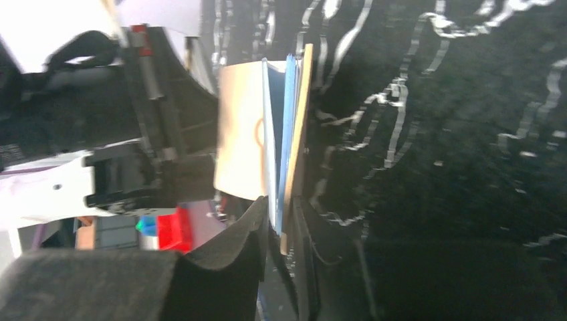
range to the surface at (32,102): 17 cm
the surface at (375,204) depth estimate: 15 cm
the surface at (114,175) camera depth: 31 cm
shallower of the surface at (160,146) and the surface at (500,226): the surface at (500,226)
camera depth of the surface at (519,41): 9 cm
